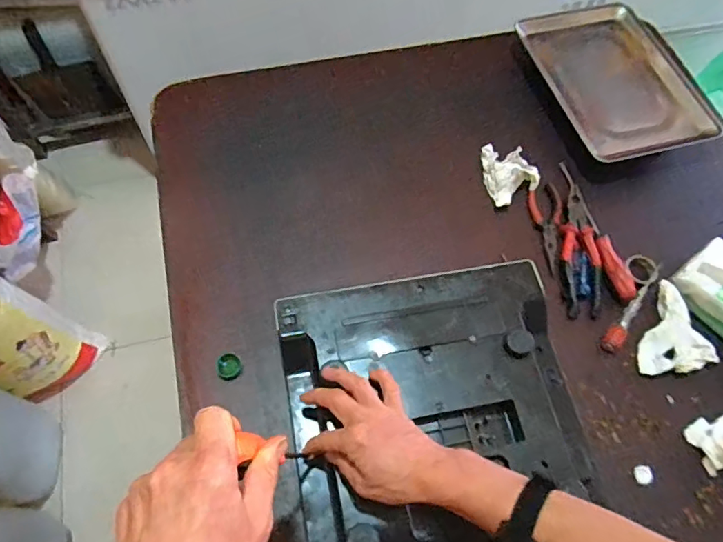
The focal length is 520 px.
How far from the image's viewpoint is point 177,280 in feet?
2.435

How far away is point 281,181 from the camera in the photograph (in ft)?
2.696

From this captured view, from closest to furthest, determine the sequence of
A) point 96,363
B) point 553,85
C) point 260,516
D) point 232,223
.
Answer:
point 260,516 < point 232,223 < point 553,85 < point 96,363

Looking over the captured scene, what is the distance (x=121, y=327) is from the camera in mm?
1507

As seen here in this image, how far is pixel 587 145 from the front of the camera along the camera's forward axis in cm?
83.0

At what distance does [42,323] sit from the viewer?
1226 mm

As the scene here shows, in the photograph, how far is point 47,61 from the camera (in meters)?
1.553

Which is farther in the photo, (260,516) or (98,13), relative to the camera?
(98,13)

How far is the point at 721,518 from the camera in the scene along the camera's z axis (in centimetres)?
62.3

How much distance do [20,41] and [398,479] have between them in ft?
5.463

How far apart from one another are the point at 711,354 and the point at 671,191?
0.949ft

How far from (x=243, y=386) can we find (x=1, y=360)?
2.570 feet

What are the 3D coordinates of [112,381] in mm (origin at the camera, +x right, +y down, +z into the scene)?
(-648, 289, 1374)

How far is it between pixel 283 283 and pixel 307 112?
31.3 centimetres

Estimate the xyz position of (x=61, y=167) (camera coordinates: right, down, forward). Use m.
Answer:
(-0.984, -0.339, 1.733)

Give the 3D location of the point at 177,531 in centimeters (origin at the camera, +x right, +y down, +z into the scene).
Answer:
(-10.5, 14.8, 30.0)

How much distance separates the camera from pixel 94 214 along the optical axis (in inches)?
62.25

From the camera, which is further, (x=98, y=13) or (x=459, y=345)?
(x=98, y=13)

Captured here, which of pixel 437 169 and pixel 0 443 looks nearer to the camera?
pixel 437 169

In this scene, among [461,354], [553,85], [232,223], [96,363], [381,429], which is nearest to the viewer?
[381,429]

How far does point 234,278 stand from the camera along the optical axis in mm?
756

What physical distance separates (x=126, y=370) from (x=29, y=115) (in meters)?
0.961

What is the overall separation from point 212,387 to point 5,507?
0.795m
